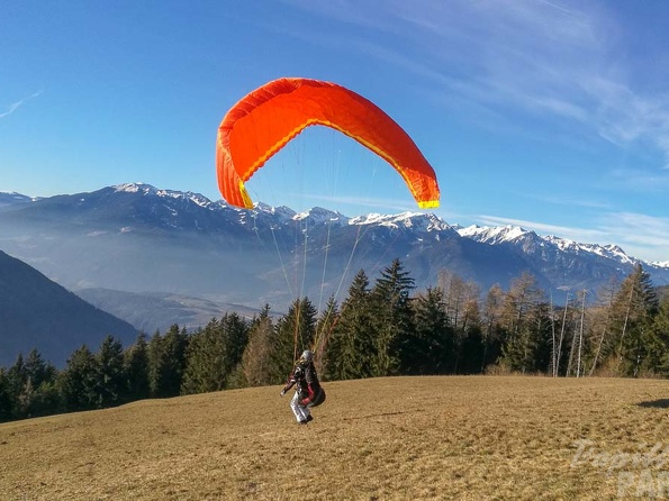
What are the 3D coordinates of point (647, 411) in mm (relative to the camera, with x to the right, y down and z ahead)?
(8531, 4400, 13344)

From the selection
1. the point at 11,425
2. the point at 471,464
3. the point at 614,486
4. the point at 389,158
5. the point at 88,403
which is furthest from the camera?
the point at 88,403

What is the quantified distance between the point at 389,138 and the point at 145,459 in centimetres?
1143

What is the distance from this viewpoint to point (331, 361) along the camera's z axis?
1817 inches

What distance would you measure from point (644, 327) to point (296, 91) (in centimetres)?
4320

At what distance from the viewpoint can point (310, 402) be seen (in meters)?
12.5

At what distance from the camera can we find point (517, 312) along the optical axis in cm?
4919

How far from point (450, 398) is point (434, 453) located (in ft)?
35.2

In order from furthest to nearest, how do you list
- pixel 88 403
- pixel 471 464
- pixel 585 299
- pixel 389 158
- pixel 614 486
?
1. pixel 88 403
2. pixel 585 299
3. pixel 389 158
4. pixel 471 464
5. pixel 614 486

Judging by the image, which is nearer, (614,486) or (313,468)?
(614,486)

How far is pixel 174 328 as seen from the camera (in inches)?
2479

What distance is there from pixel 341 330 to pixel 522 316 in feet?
59.5

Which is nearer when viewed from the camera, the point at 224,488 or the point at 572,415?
the point at 224,488

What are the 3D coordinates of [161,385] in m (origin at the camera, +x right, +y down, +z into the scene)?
(-20.09, 15.77, 60.34)

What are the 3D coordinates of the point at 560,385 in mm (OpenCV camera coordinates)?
(11179, 6692, 24425)

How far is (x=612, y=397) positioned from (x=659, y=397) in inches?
55.5

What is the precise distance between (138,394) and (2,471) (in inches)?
1908

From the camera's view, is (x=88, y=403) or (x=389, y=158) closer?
(x=389, y=158)

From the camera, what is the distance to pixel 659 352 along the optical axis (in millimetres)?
42334

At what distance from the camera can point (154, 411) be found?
95.1 feet

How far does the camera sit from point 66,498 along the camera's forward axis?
1162cm

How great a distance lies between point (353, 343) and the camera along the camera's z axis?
44448 millimetres

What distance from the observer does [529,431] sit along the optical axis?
40.0 feet
